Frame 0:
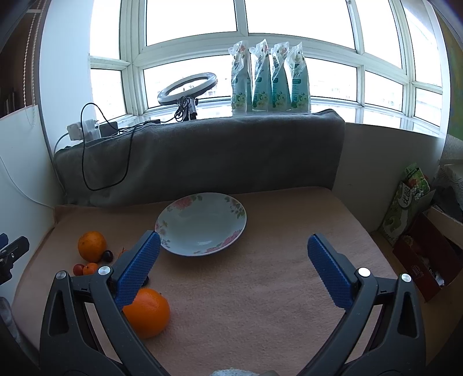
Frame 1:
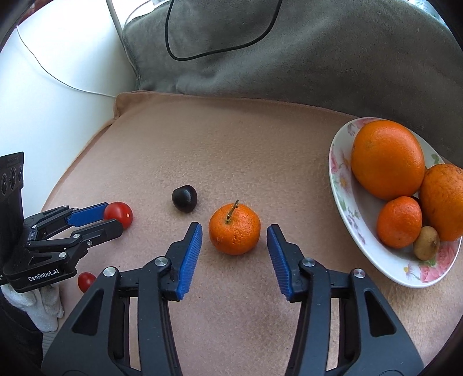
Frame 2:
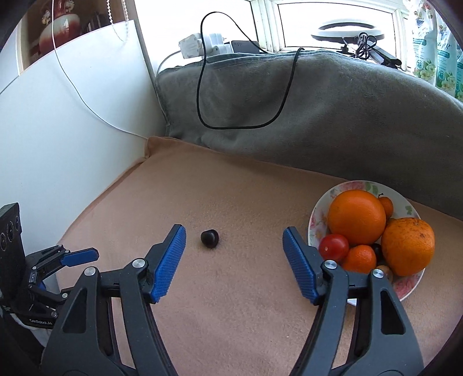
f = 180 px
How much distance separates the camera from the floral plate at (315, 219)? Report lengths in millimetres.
190mm
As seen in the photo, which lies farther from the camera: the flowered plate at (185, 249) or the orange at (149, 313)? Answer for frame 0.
The flowered plate
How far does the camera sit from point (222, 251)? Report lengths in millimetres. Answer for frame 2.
215mm
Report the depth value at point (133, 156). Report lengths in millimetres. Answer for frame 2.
410mm
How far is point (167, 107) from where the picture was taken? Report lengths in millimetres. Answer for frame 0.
1024mm
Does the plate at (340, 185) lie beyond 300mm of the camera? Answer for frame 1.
Nope
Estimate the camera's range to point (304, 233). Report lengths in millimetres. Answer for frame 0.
309mm
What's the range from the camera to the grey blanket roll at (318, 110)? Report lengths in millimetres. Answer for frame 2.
191mm
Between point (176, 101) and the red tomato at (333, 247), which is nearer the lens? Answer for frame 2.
The red tomato at (333, 247)
